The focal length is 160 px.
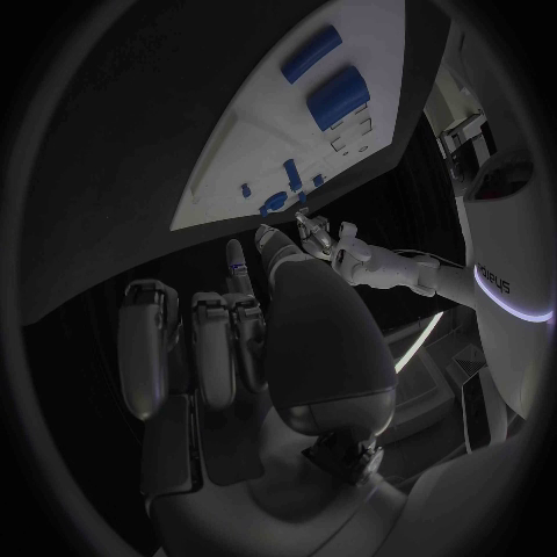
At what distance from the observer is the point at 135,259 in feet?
0.868

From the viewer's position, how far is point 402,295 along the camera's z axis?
3.400 ft

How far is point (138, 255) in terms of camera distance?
26.2cm

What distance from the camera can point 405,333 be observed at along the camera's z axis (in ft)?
4.741

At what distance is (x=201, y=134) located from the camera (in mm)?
114

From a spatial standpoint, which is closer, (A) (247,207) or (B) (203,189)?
(B) (203,189)

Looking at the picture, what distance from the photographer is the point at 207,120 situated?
4.08 inches

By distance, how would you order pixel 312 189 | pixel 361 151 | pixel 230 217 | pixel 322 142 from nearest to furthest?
pixel 322 142
pixel 361 151
pixel 230 217
pixel 312 189

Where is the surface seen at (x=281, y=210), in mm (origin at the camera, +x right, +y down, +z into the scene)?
(26, -176, 501)

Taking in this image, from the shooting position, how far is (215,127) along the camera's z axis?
0.377ft

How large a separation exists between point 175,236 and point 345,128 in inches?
13.24

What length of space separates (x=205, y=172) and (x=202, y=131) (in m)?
0.038

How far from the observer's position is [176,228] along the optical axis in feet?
0.837

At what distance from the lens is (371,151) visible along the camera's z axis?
0.259 m

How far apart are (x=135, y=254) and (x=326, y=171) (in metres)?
0.427

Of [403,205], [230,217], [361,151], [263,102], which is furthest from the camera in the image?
[403,205]

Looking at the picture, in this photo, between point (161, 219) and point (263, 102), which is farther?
point (161, 219)

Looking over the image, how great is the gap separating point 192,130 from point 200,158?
3.4cm

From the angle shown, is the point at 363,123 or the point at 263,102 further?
the point at 363,123

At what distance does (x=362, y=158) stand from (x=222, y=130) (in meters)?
0.328

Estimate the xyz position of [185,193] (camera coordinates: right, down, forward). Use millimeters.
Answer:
(-117, -89, 177)

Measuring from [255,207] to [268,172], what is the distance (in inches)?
5.66

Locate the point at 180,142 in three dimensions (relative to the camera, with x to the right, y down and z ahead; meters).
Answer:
(-0.086, -0.100, 0.110)
